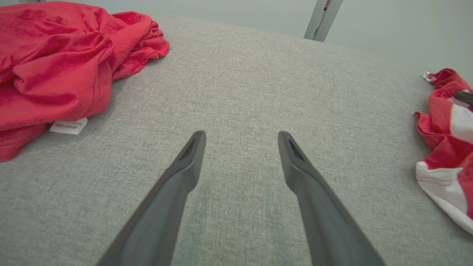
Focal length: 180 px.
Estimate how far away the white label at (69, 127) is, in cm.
14.5
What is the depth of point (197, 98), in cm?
18.7
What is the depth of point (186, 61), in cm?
22.9
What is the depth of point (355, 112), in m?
0.20
